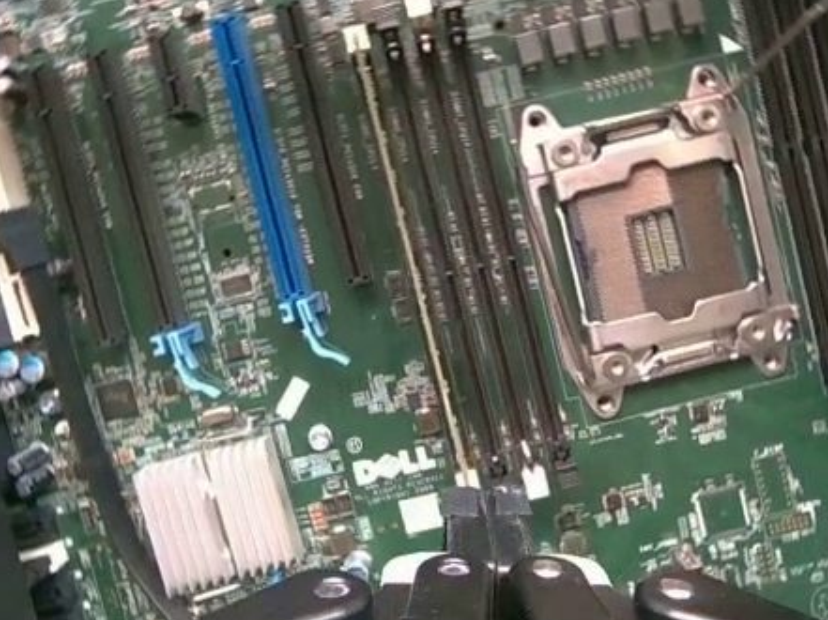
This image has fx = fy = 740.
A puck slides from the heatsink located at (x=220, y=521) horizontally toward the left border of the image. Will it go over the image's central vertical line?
No.
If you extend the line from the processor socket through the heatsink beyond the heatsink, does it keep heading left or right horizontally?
Left.
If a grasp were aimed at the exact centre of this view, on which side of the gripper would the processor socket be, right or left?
Right.
